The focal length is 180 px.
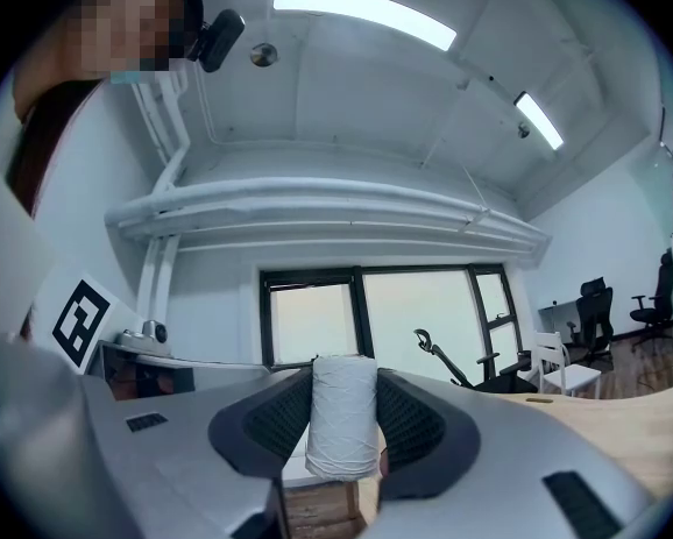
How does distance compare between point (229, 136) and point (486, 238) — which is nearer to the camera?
point (229, 136)

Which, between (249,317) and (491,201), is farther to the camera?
(491,201)

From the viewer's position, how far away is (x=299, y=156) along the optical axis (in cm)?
168.9

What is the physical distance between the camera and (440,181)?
2.022m

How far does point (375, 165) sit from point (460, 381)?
223.9cm

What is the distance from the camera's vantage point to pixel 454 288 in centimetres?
198.4

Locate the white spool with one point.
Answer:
(342, 416)

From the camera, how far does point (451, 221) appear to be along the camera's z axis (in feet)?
4.794

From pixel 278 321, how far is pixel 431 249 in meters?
1.658

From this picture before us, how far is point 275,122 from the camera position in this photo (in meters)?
1.493

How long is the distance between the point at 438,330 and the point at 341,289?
3.957 ft

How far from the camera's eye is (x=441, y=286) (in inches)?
76.78

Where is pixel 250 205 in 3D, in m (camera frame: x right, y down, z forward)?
(-0.562, -0.423, 1.070)

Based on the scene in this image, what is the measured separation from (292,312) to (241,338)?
0.521m

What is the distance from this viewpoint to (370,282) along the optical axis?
1776mm

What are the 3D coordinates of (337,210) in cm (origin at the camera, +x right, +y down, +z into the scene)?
(0.2, -42.2, 121.7)

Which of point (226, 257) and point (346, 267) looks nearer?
point (226, 257)

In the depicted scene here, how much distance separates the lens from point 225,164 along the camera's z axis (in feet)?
4.863
